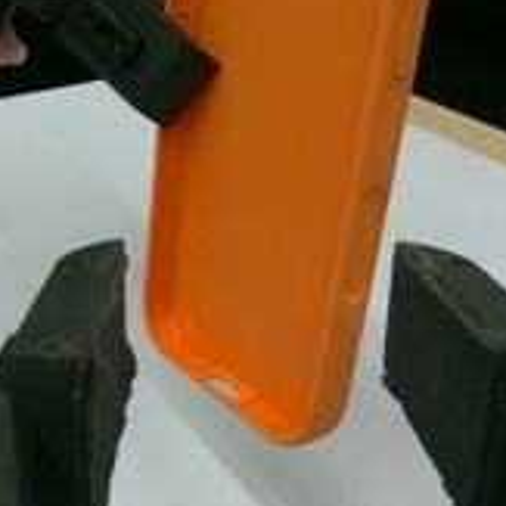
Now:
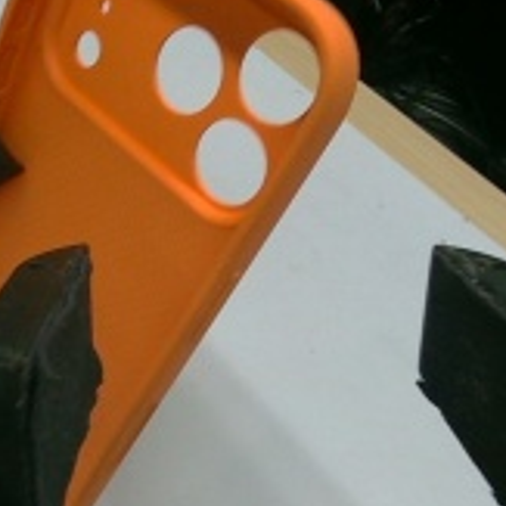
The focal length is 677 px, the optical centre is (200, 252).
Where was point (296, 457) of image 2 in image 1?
out of view
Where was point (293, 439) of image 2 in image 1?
out of view
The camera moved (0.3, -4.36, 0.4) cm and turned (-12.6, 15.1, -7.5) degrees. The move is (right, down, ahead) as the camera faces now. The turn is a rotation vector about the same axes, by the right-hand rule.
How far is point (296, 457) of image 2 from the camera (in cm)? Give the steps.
In image 1: out of view, so can't triangulate
Depth ≈ 26.6 cm
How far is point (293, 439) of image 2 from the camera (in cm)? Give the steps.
In image 1: out of view, so can't triangulate
Depth ≈ 27.1 cm
